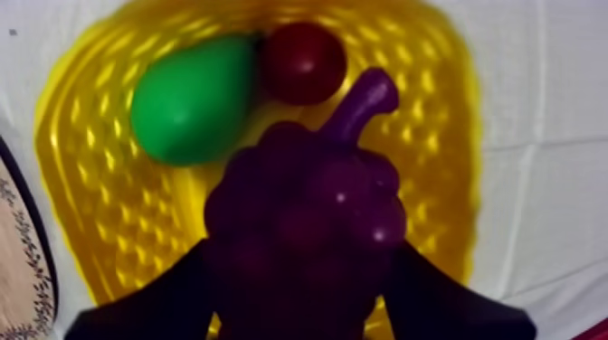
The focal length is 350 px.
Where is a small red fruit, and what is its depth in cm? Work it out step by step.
Pixel: (303, 61)
Opposite edges: (259, 63), (346, 63)
Size in the image = 346 − 259 = 87 px
Physical size ≈ 4.6 cm
Depth = focal length × physical size ÷ size in the image = 350 × 4.6 ÷ 87 = 18.5 cm
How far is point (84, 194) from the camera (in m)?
0.138
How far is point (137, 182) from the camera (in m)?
0.181
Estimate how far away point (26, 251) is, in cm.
22.6
